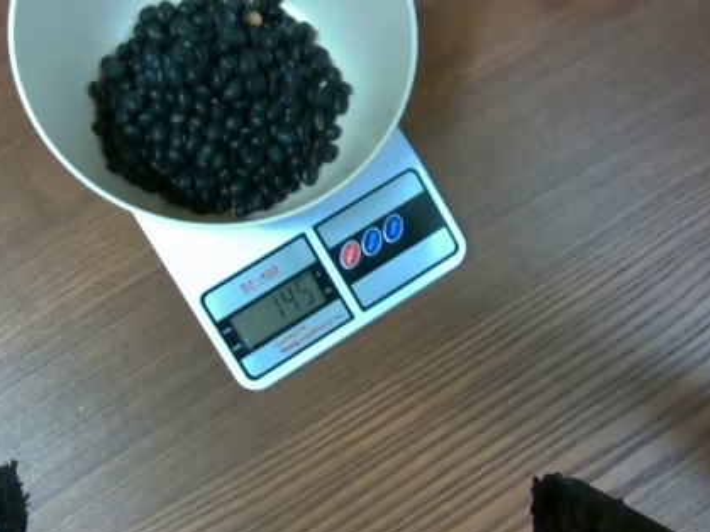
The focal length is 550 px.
Q: Work out how the tool tip must move in its own frame to touch the bowl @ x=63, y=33.
A: left by 4.1 inches, then up by 2.9 inches, then forward by 8.2 inches
Q: How far do the arm's fingertips sit from the white scale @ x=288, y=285?
A: about 8.4 inches
